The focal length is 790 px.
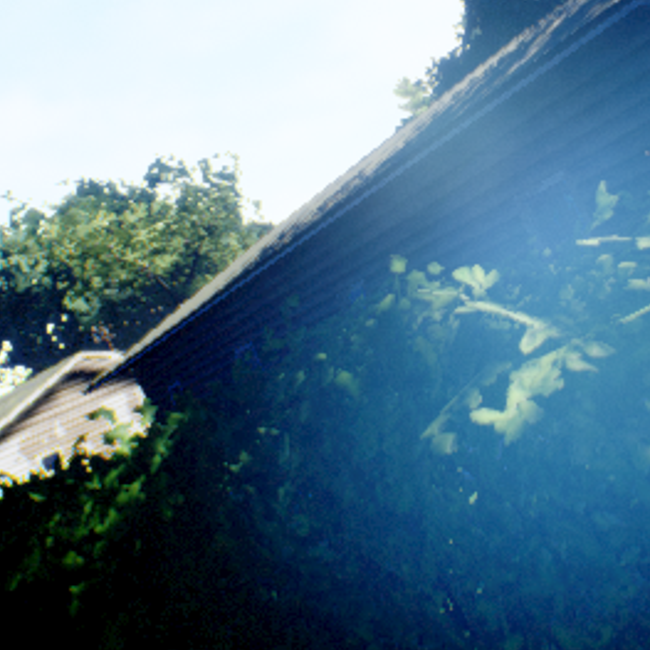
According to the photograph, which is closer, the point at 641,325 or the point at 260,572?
the point at 641,325

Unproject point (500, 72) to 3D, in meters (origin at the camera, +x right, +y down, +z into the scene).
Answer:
(2.11, -3.05, 9.14)

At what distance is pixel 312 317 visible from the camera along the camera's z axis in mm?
15024

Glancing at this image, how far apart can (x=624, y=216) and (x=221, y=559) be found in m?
5.91

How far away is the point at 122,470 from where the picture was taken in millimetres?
4556

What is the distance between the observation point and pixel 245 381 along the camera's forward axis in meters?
3.23

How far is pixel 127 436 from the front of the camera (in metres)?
4.78

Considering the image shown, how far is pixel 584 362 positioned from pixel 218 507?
2752mm

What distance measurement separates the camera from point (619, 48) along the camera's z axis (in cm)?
748

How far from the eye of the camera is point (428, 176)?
10.8 m

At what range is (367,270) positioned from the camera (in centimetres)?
1298

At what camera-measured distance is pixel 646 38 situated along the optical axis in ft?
23.5

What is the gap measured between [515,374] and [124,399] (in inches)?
1458

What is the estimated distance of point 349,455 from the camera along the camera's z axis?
332 centimetres

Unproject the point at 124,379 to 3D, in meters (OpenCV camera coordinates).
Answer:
(-8.43, 2.07, 38.28)

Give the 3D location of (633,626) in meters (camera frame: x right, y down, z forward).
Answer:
(0.90, 0.86, 2.35)

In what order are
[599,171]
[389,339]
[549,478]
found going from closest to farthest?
[549,478]
[389,339]
[599,171]

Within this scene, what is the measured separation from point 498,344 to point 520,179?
7.15 metres

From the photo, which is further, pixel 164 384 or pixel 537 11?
pixel 537 11

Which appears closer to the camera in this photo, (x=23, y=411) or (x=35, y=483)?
(x=35, y=483)

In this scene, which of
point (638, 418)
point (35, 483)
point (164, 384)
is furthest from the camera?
point (164, 384)

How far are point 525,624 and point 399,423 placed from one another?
77cm

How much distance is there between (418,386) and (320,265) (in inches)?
455
